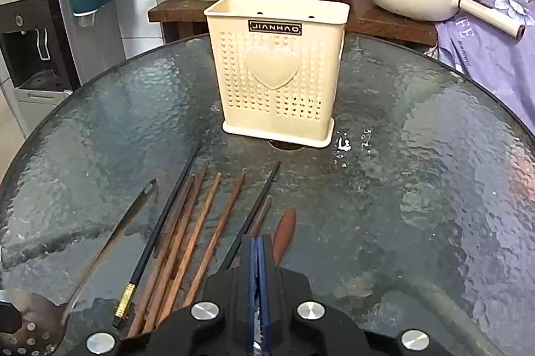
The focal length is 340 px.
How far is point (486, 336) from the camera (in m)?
0.205
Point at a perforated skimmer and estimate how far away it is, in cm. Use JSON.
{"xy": [27, 332], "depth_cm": 13.9}
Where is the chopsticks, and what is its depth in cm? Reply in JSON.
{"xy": [193, 236], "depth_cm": 30.2}
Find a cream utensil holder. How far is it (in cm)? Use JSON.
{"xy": [278, 75], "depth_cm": 34.8}
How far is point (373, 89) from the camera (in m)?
0.499
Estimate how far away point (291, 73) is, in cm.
34.2
